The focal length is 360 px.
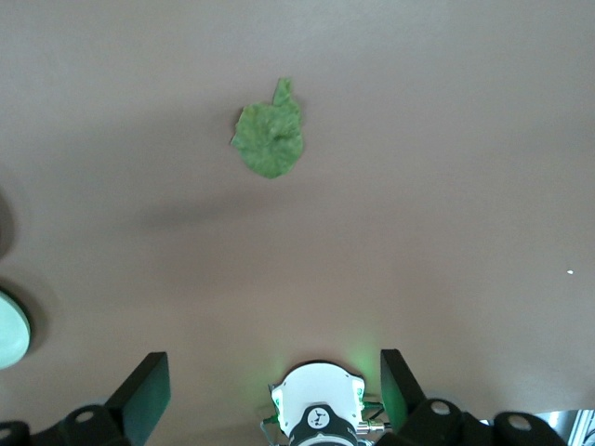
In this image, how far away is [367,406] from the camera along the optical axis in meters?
0.733

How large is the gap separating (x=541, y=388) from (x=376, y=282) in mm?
476

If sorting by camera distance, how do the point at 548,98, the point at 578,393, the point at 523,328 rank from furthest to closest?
the point at 578,393 → the point at 523,328 → the point at 548,98

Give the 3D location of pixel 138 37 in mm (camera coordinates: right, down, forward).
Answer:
(-202, -236, 449)

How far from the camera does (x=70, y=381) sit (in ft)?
2.308

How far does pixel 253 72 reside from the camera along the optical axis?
1.550ft

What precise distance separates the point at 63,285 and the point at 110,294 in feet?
0.252

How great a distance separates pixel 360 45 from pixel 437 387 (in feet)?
2.212

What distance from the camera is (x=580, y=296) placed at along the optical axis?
654mm

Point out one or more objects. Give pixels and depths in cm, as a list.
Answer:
- lettuce [270,139]: 50.0 cm

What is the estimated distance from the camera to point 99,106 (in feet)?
1.584

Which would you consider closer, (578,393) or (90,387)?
(90,387)

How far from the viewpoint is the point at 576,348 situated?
28.00 inches

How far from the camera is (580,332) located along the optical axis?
0.691 metres

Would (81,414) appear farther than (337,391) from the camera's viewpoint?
No

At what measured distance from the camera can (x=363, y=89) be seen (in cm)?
48.5

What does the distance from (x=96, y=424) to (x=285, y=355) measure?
625mm

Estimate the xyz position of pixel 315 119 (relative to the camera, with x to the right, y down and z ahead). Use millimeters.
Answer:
(22, -147, 501)
